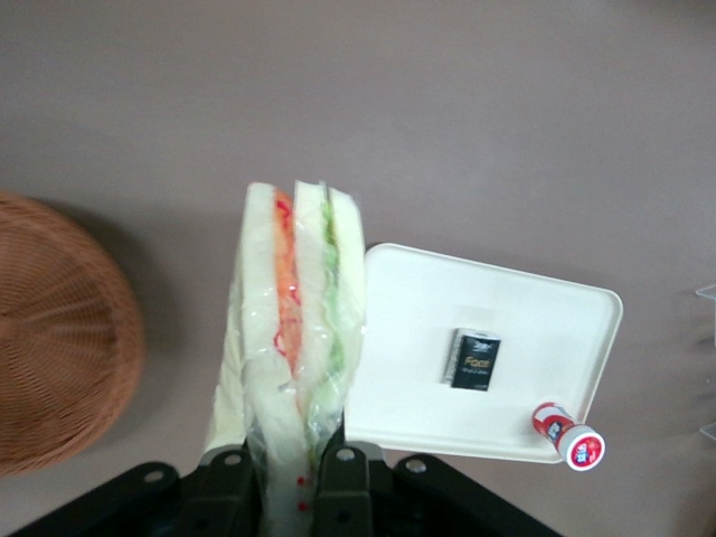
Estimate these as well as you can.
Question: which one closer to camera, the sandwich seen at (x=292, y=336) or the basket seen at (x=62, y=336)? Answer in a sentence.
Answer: The sandwich is closest.

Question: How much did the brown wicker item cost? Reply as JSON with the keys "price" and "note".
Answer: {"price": null, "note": "The photo doesn't show what the wicker item cost, so I can't tell."}

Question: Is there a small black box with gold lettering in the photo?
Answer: Yes, there is a small black box with gold lettering.

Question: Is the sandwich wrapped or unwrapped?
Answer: The sandwich is wrapped in clear plastic.

